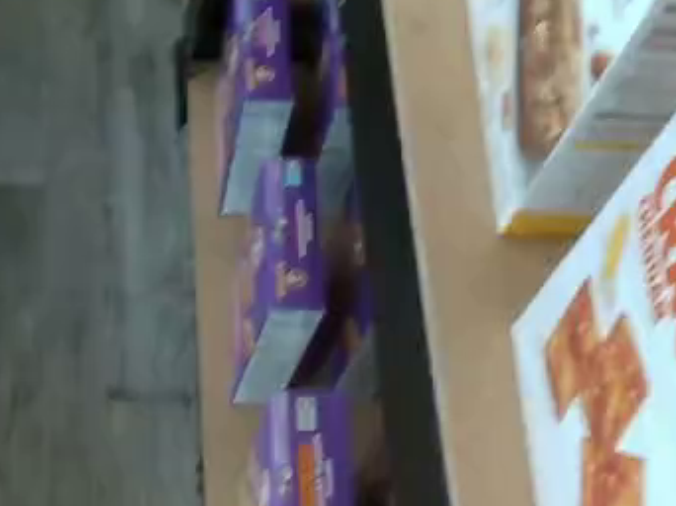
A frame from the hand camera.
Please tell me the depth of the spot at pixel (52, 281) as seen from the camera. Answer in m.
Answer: Somewhere near 1.168 m.
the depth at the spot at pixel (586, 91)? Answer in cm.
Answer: Depth: 36.2 cm.
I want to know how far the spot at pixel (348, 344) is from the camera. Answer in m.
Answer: Somewhere near 1.036 m.
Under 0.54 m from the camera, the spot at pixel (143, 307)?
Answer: no
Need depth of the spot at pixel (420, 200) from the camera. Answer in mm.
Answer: It's 432 mm away.
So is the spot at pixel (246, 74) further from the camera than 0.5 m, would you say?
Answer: yes
